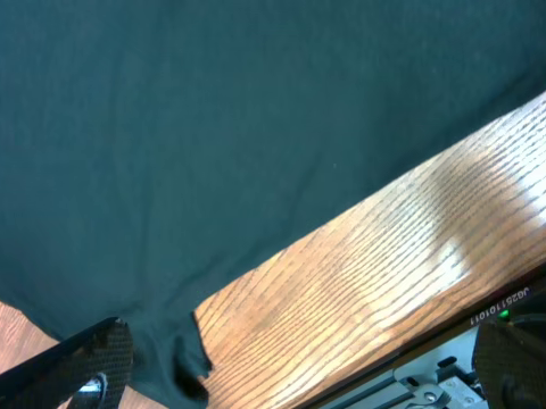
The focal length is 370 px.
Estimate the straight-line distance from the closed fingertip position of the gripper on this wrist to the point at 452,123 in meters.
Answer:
0.17

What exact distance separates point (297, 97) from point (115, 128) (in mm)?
159

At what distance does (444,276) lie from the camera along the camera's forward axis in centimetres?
25.7

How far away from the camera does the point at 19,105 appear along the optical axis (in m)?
0.34

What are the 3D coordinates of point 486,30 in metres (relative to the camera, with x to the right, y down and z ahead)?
(0.113, -0.093, 0.186)

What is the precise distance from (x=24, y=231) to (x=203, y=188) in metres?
0.24

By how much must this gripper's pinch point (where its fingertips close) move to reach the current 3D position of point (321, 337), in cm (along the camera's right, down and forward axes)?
(3.6, 8.5, 23.3)

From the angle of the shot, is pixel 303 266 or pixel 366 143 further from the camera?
pixel 303 266

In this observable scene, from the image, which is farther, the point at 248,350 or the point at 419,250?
the point at 248,350

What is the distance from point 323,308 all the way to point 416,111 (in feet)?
0.59

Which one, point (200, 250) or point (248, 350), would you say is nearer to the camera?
point (200, 250)

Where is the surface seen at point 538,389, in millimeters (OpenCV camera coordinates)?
(52, 36, 68)

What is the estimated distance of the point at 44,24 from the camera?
0.949 ft

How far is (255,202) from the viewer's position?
290mm

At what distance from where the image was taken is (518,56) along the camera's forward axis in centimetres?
18.5

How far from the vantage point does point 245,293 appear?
0.34m

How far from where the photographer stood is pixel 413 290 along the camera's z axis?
10.72 inches

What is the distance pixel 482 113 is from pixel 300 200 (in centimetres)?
13.3

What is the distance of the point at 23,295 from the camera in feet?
1.58

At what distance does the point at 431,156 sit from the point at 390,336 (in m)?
0.15

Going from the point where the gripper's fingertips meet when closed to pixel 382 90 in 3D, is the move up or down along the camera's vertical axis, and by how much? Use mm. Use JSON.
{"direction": "up", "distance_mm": 104}

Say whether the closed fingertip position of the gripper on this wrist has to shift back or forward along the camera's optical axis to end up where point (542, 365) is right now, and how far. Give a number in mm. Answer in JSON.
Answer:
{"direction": "back", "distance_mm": 29}

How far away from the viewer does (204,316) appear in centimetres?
37.3

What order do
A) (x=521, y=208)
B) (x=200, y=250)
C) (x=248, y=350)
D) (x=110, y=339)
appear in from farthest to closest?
1. (x=248, y=350)
2. (x=200, y=250)
3. (x=521, y=208)
4. (x=110, y=339)

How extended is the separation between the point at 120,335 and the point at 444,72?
8.03 inches

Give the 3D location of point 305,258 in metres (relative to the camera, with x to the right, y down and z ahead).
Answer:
(0.027, 0.043, 0.296)

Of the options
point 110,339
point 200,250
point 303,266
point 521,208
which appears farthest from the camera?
point 200,250
